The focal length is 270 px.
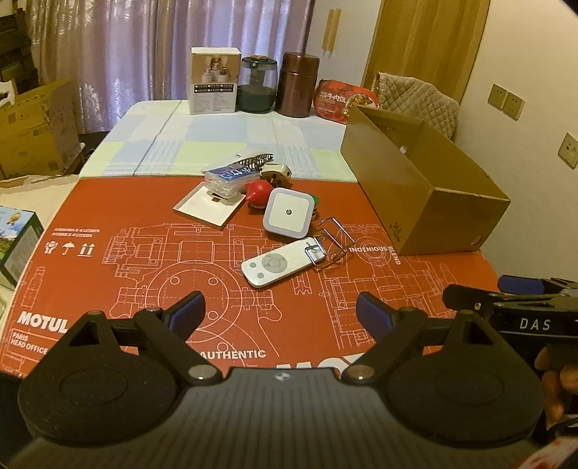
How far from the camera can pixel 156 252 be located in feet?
1.116

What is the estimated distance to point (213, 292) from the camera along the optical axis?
12.28 inches

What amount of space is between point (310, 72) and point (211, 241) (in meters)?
0.597

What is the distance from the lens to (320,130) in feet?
2.370

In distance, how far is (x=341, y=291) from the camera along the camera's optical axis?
1.122 feet

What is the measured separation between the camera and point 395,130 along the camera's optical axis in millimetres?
603

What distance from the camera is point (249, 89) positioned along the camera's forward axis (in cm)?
69.5

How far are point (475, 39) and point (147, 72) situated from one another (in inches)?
68.22

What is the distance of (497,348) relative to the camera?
2.19 inches

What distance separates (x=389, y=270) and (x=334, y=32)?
1119 millimetres

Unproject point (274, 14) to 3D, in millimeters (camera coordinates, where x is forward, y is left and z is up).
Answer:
(1188, 50, 1247)

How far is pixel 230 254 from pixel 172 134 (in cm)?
40.5

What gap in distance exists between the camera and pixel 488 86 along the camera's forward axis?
73.5 cm

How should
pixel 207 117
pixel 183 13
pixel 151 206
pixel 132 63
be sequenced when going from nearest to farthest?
1. pixel 151 206
2. pixel 207 117
3. pixel 183 13
4. pixel 132 63

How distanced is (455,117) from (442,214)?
0.840 metres

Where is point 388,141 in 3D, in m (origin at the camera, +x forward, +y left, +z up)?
(0.418, -0.179, 0.151)

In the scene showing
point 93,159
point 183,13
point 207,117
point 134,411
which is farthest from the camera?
point 183,13

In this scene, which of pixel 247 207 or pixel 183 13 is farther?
pixel 183 13

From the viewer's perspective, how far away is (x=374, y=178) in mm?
479

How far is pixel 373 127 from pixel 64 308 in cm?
57.6

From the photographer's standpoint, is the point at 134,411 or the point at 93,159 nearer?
the point at 134,411

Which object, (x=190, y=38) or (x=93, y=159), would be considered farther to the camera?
(x=190, y=38)

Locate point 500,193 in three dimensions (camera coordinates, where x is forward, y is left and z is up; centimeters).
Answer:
(37.7, -40.6, 6.7)
